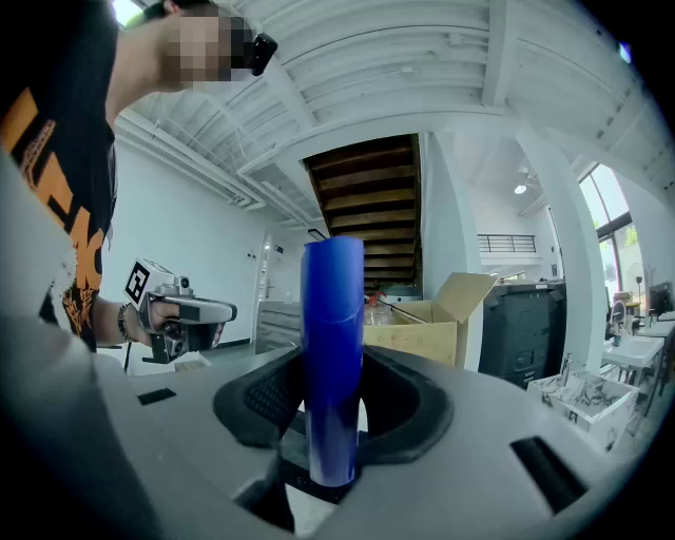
1.8 metres: is the surface at 371,287 farther than that from the camera? (Y/N)
Y
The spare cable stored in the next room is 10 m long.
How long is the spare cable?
10 m
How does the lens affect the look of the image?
It gives a wide fisheye view with curved lines and dark corners.
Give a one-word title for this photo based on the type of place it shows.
Workshop
How far is the surface at 233,167 located from the point at 332,316? [meters]
approx. 2.67 metres
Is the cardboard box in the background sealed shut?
No, its flap is standing open.
Which is farther out, the surface at 277,152 or the surface at 390,226?
the surface at 390,226
Tell me how far into the scene the point at 332,316 sits, measured from the camera. [meters]
approx. 0.08 metres
